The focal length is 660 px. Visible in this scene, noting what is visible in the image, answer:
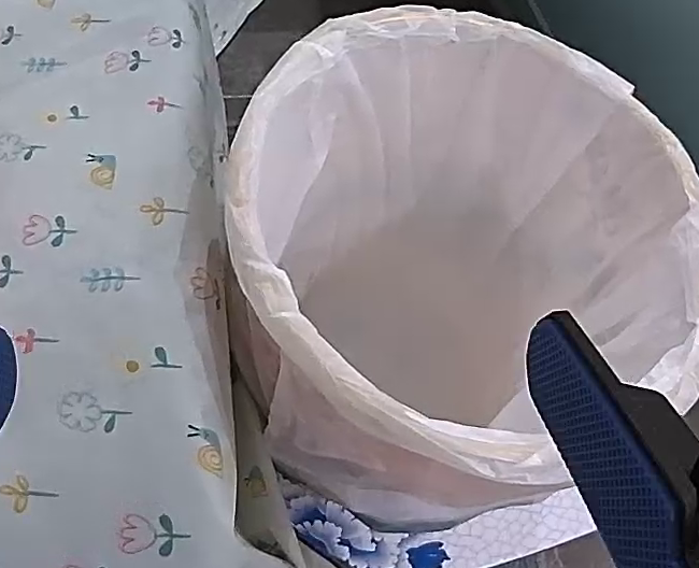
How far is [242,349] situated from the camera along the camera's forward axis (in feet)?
0.951

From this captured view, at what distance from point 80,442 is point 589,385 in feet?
0.631

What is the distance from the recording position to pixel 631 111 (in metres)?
0.346

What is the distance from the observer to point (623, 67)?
1.785 feet

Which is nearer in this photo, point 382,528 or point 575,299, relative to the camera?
point 382,528

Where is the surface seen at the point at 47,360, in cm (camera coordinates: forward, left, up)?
(24.1, 11.5, -3.4)

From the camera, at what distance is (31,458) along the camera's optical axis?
22.2 cm

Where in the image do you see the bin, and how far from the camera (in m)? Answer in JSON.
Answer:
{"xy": [475, 239], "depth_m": 0.467}

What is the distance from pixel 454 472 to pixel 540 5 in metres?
0.560

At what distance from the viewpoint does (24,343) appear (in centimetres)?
24.2

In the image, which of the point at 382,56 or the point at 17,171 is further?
the point at 382,56

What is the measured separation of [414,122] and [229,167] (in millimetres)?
171

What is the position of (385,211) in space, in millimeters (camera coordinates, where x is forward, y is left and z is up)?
(469, -25, 51)

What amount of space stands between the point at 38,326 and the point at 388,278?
0.944 feet

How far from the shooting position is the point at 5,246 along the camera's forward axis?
0.258m

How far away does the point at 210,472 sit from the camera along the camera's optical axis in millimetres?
235

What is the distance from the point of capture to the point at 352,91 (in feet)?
1.152

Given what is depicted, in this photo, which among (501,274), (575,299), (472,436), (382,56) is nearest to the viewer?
(472,436)
